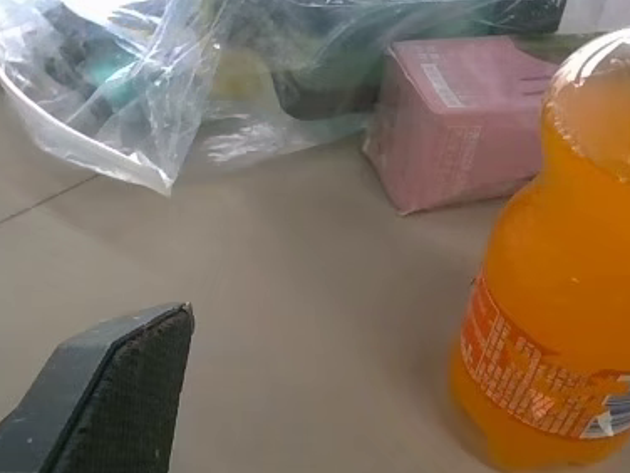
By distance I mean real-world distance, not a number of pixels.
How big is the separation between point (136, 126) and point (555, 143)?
181 mm

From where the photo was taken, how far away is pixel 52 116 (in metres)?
0.268

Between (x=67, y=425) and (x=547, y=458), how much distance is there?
15.3 cm

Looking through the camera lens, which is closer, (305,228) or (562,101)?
(562,101)

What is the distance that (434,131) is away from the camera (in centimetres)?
24.9

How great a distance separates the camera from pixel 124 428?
7.2 centimetres

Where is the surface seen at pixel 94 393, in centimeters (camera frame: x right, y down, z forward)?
(-2.3, 1.6, 6.9)

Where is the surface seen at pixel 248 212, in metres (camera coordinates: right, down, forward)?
(-0.025, -0.009, 0.258)

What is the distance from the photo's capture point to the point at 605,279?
0.468 ft

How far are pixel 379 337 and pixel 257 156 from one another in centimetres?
10.5

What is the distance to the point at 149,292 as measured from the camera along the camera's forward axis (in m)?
0.231

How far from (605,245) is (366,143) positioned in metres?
0.170

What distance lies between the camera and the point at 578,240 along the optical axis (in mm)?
143

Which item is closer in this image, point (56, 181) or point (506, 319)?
point (506, 319)

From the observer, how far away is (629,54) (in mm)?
136

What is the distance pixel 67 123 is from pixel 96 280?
0.072 meters

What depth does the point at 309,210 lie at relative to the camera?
0.259 m

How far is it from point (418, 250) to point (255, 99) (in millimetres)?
96

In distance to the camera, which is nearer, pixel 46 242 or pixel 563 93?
pixel 563 93

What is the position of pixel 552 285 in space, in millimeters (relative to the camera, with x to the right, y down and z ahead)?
(57, 12, 156)

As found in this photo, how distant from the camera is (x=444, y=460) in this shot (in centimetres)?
18.4
